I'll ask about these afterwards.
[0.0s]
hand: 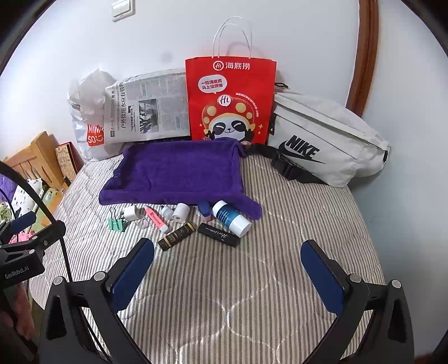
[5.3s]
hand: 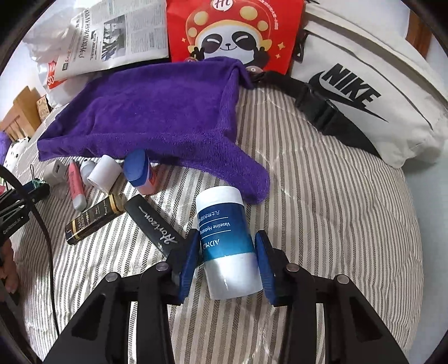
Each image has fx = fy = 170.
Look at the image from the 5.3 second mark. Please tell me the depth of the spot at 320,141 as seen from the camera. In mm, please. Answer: 202 mm
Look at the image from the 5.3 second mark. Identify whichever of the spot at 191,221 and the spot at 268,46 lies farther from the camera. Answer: The spot at 268,46
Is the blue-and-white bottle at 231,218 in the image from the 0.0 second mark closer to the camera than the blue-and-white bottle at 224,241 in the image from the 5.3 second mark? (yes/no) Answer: No
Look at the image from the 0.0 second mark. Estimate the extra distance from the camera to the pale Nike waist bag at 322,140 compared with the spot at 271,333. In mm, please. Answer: 172 mm
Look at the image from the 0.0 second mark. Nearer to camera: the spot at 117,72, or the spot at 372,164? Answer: The spot at 372,164
